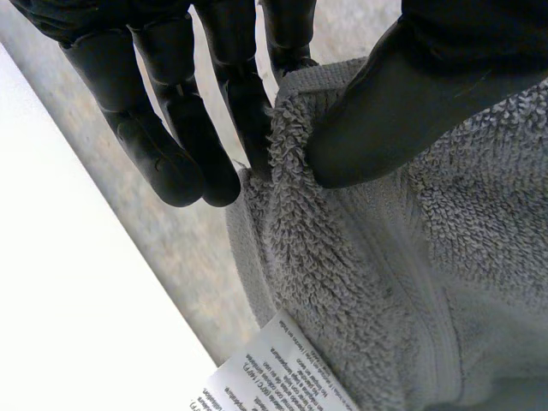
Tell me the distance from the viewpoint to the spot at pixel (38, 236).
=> 0.596 m.
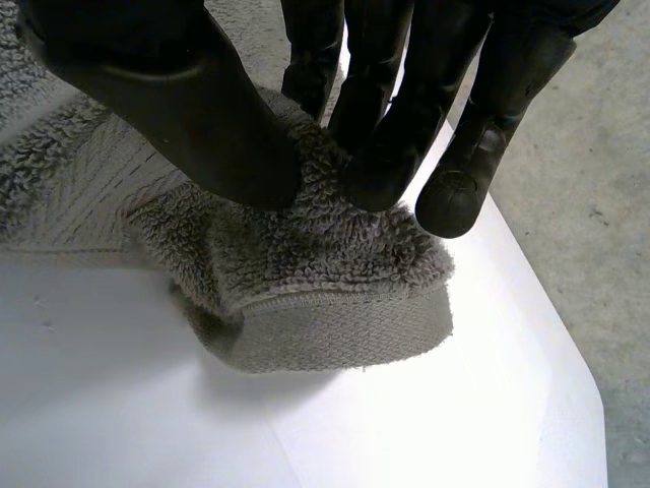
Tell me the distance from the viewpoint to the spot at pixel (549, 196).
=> 0.562 m.
